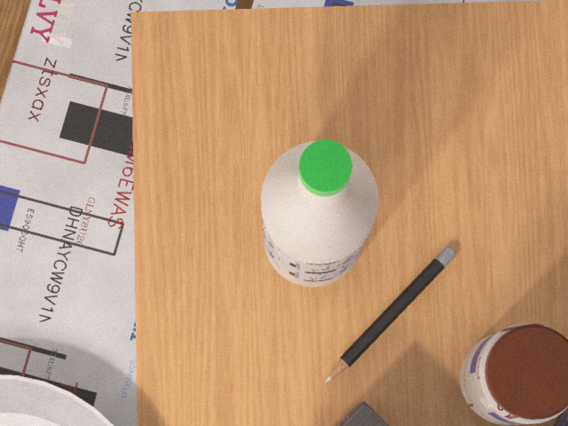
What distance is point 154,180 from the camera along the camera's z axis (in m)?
1.109

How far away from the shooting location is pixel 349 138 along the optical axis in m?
1.115

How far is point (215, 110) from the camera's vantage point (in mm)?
1118

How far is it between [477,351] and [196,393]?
22.0 centimetres

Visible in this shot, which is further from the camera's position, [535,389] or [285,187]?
[535,389]

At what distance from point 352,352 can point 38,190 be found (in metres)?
0.274

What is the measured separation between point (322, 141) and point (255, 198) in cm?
30.5

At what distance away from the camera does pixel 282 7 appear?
3.712 feet

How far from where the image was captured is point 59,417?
1.067 m

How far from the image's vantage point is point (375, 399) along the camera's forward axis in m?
1.084

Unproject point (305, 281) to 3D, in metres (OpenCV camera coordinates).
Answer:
(0.016, 0.051, 1.063)

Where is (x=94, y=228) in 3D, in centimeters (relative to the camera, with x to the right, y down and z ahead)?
(-14.7, 1.2, 110.4)

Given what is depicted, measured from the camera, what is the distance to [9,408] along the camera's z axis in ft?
3.520

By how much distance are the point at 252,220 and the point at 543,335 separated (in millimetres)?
258

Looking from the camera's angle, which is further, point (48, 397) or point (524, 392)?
point (48, 397)

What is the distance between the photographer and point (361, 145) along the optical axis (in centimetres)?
111.4

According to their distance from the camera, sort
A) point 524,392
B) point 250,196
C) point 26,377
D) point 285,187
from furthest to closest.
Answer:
point 250,196 → point 26,377 → point 524,392 → point 285,187

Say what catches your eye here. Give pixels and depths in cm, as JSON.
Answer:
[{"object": "bottle", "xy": [317, 212], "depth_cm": 86.8}, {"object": "jar", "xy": [517, 375], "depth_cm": 95.6}]
